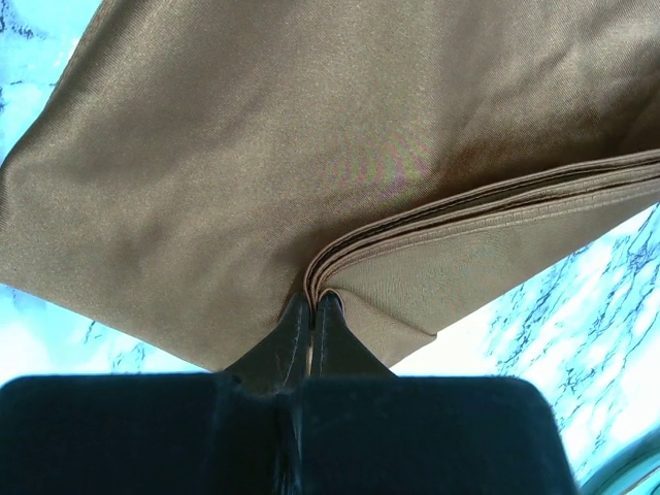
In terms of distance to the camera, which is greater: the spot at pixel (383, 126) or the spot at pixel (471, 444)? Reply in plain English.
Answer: the spot at pixel (383, 126)
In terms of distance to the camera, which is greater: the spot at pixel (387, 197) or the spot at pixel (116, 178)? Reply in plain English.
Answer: the spot at pixel (387, 197)
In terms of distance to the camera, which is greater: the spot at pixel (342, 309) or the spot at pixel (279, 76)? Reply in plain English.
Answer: the spot at pixel (342, 309)
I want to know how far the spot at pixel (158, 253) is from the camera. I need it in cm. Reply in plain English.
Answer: 15.2 cm.
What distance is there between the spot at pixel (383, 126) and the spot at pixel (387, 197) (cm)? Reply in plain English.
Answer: Somewhere around 2.9 cm.
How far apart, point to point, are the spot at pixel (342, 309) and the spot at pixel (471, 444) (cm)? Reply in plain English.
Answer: Just about 14.2 cm.
